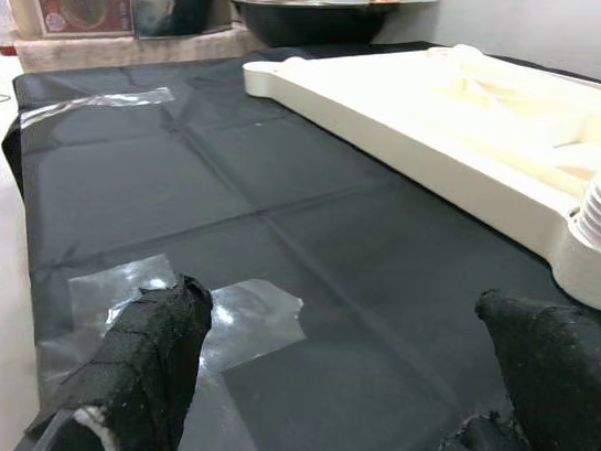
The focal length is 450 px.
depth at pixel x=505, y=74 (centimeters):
62
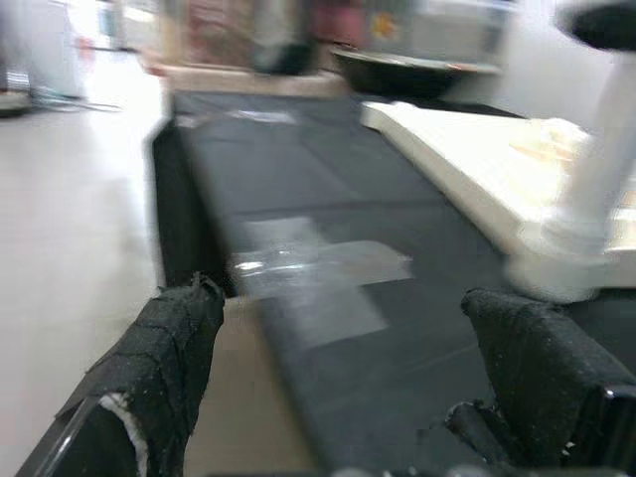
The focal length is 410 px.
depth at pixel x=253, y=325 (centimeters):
25
